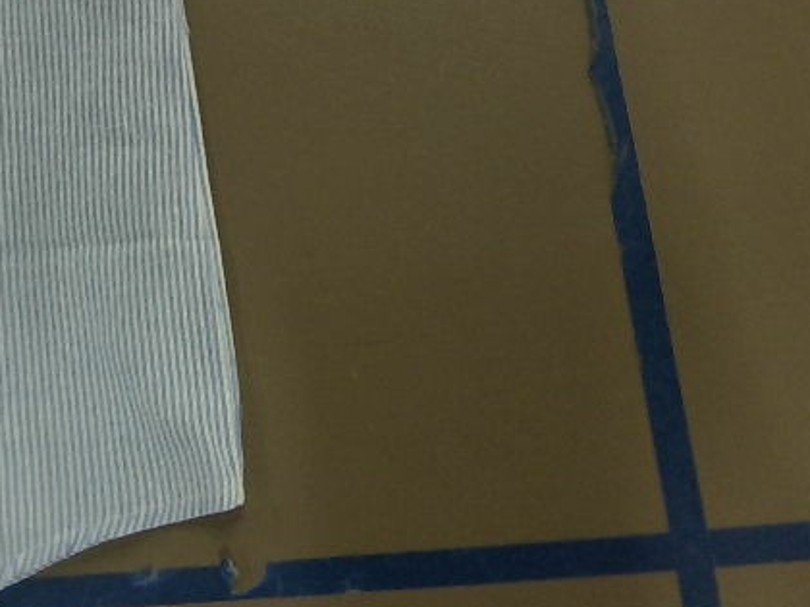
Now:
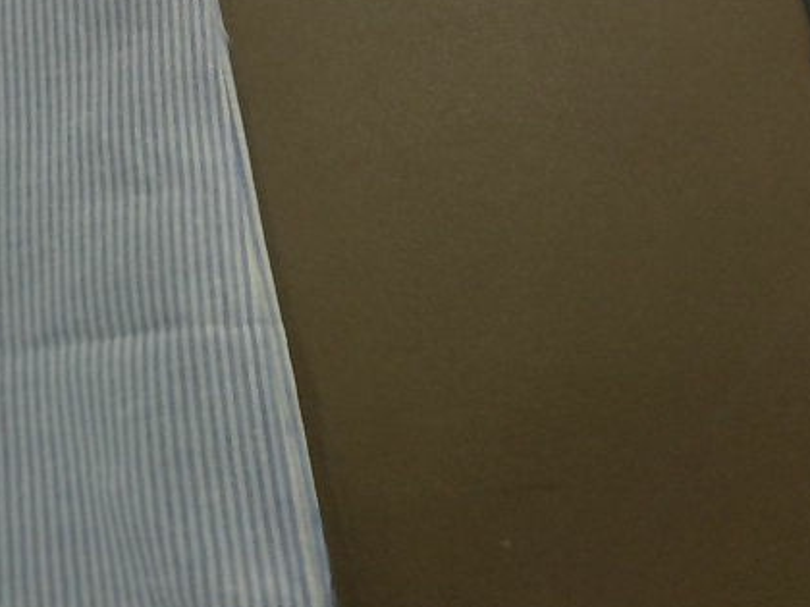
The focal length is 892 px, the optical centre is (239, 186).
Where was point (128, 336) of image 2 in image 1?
[117, 244]
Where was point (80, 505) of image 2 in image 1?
[86, 349]
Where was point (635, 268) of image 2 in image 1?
[447, 211]
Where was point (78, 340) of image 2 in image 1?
[83, 244]
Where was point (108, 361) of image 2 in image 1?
[104, 259]
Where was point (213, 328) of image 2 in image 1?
[172, 241]
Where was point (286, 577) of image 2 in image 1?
[213, 394]
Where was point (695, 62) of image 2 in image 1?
[507, 69]
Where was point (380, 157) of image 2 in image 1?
[290, 126]
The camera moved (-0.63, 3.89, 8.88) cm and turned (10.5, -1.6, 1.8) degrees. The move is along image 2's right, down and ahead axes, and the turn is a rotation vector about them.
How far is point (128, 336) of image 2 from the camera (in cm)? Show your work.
Match in image 1: (117, 244)
Lens distortion: small
Without the rotation = (117, 244) rotated by (-10.5, 1.6, -1.8) degrees = (144, 415)
Disparity in y = 415 - 336 = 79 px
Pixels from centre = 415 - 186 = 229 px
Depth = (focal length · move down - pixels from centre · move ahead) / disparity = (892 · 3.89 - 229 · 8.88) / 79 = (3469.88 - 2033.52) / 79 = 1436.36 / 79 = 18.2 cm
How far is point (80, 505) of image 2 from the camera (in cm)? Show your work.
Match in image 1: (86, 349)
Lens distortion: small
Without the rotation = (86, 349) rotated by (-10.5, 1.6, -1.8) degrees = (112, 529)
Disparity in x = 112 - 80 = 32 px
Pixels from centre = 112 - 239 = -127 px
Depth = (focal length · move right - pixels from centre · move ahead) / disparity = (892 · (-0.63) - (-127) · 8.88) / 32 = (-561.96 - (-1127.76)) / 32 = 565.8 / 32 = 17.7 cm
